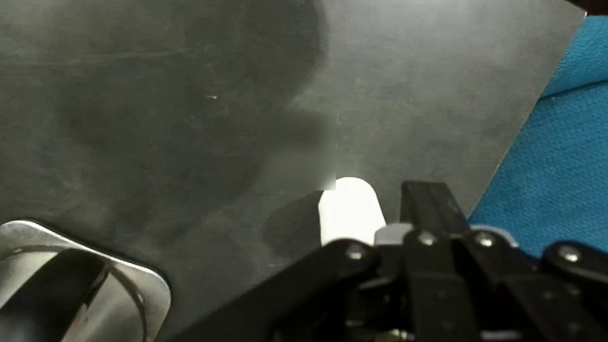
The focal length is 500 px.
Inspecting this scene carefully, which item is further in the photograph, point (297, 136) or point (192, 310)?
point (192, 310)

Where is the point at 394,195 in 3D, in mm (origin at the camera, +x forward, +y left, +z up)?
(451, -83, -22)

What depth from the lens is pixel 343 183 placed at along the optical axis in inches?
17.53

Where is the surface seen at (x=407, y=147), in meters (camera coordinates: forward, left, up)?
(0.435, -0.092, 0.021)

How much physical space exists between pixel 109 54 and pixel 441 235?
36.1cm

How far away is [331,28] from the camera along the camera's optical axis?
1.319 feet

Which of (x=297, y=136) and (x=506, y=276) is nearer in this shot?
(x=506, y=276)

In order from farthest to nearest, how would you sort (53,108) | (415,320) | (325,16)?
(53,108)
(325,16)
(415,320)

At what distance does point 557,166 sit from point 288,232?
709 millimetres

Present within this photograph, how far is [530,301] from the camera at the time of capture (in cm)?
9.3

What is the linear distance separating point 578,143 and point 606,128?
0.055m

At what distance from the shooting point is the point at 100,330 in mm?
428

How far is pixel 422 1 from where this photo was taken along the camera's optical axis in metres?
0.393

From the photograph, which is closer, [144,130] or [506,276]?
[506,276]

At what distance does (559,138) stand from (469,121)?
2.005 feet

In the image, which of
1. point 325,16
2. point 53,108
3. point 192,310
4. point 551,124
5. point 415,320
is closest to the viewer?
point 415,320

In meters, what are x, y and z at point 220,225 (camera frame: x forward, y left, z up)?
(0.465, 0.075, -0.050)

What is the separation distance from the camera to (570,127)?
917 mm

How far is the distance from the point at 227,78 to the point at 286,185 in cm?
10.6

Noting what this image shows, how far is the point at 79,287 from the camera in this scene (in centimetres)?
32.9

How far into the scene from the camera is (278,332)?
0.094m

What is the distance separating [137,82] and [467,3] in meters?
0.276

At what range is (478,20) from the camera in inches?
15.62
